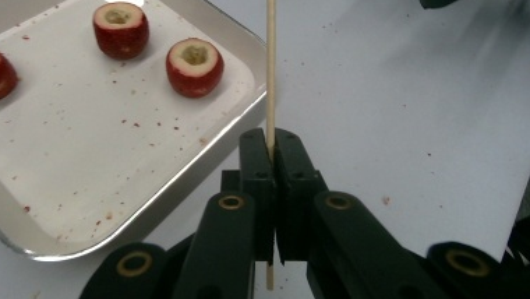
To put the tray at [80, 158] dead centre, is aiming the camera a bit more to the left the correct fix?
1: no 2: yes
2
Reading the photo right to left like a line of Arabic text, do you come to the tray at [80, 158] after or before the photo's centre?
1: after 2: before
1
